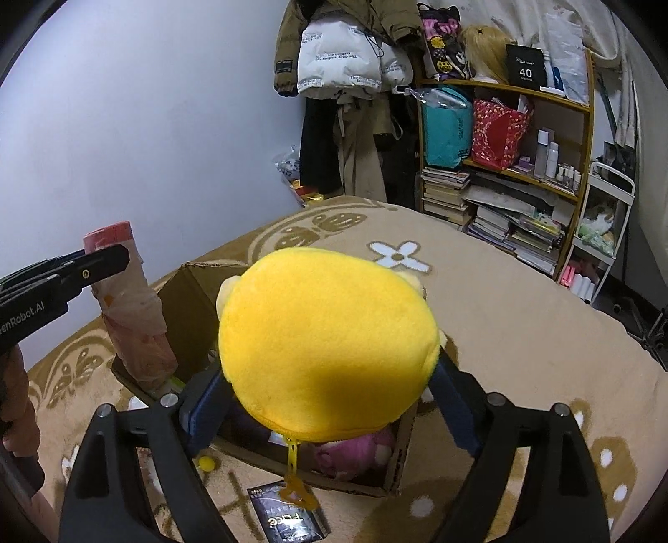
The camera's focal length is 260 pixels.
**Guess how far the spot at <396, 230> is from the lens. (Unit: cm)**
45.2

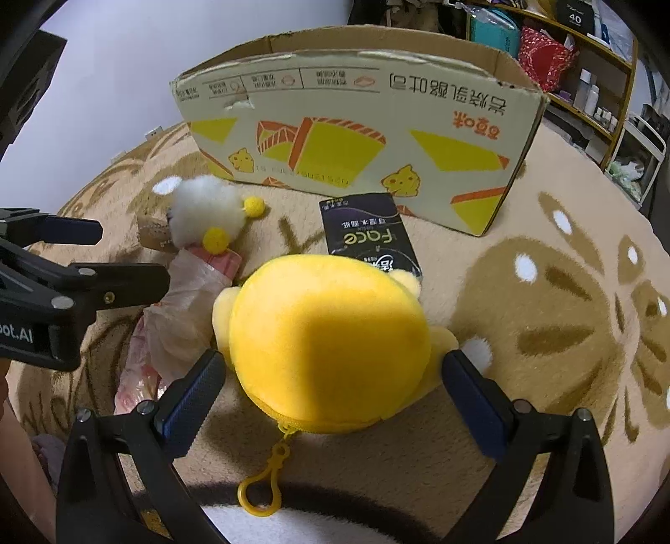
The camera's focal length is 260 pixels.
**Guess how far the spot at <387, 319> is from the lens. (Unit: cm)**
9.3

